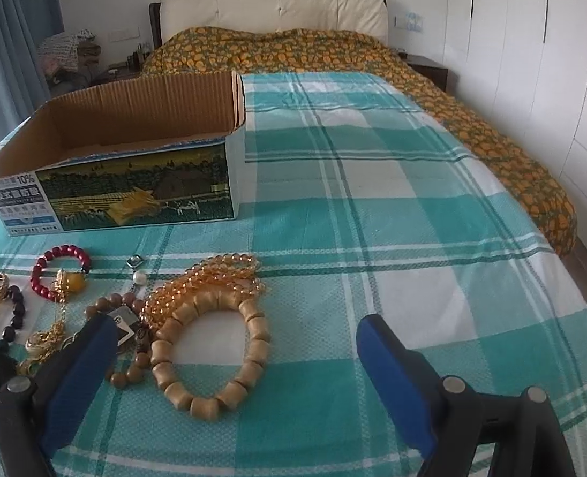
The actual distance between the spot at pixel (23,393) and the spot at pixel (361,31) is close to 255.8 centimeters.
The spot at pixel (482,32) lies at roughly 176.2 centimeters from the camera.
Between the spot at pixel (457,306) and the spot at pixel (361,31), the one that comes first in depth is the spot at pixel (457,306).
The camera is separated from the spot at pixel (23,393) by 5.7 centimeters.
Of the spot at pixel (170,17) and the spot at pixel (429,281), the more distant from the viewpoint is the spot at pixel (170,17).
The z-distance from the camera to the spot at pixel (70,141) is 39.6 centimeters.
Taking depth into account, the spot at pixel (70,141) and the spot at pixel (429,281) are 49.9 centimeters apart.
